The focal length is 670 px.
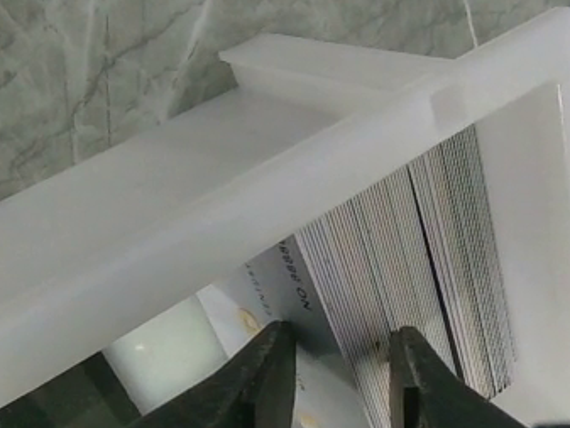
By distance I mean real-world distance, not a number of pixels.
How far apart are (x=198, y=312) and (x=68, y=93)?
64 mm

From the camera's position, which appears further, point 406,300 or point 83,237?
point 406,300

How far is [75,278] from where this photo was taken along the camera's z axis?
0.295ft

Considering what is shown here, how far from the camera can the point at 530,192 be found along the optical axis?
0.479 ft

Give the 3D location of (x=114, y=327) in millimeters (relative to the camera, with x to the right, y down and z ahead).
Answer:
(-23, 15, 92)

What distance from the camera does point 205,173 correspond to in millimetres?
132

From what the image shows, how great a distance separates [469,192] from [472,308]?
0.031m

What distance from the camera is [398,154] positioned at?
10.6 cm

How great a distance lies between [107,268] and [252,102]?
0.258ft

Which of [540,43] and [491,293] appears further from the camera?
[491,293]

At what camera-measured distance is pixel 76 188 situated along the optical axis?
14.9cm

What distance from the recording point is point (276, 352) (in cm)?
12.7

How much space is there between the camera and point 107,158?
0.159 metres

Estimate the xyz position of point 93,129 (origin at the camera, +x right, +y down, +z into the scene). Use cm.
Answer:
(-4.3, -1.9, 16.1)

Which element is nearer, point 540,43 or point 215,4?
point 540,43

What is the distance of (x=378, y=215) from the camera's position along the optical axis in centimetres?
13.8

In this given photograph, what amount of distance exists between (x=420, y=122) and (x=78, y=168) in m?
0.086
